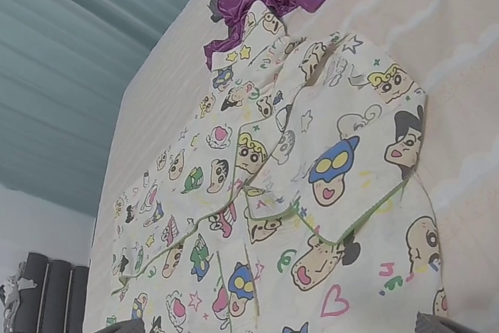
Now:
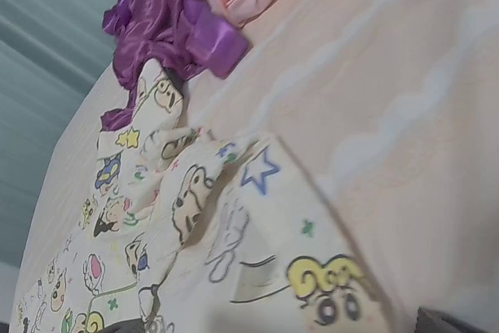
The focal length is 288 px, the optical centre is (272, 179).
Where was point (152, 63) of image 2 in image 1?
[258, 2]
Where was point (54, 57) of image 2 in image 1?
[120, 15]
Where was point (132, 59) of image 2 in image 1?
[239, 1]
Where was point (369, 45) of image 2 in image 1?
out of view
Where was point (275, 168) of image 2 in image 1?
[360, 41]
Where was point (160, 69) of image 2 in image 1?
[265, 6]
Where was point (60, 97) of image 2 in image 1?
[128, 52]
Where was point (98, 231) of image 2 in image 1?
[224, 110]
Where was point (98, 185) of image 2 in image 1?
[216, 85]
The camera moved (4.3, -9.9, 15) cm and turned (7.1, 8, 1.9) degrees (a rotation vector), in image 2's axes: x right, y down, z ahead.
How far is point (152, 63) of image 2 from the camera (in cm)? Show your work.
Same point in image 1: (258, 2)
Lens distortion: too large to triangulate
Depth: about 28.7 cm
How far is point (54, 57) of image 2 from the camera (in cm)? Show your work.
Same point in image 1: (120, 15)
Lens distortion: too large to triangulate
Depth: about 113.6 cm
